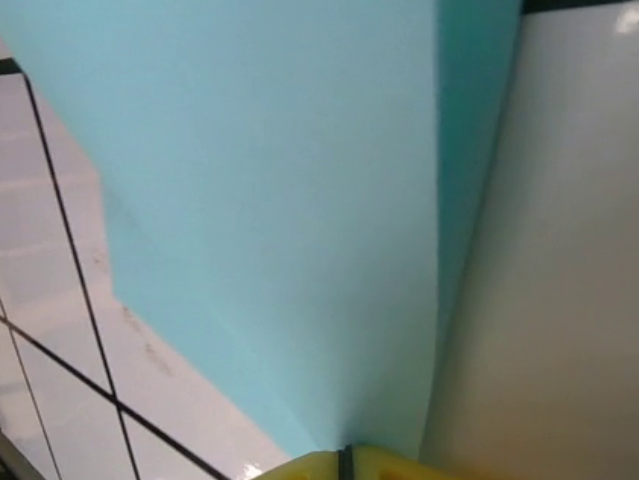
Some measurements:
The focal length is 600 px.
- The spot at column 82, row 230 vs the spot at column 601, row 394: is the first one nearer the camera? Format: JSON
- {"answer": false}
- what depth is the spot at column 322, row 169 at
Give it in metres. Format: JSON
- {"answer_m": 0.080}
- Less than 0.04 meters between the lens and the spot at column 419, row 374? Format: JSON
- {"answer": false}
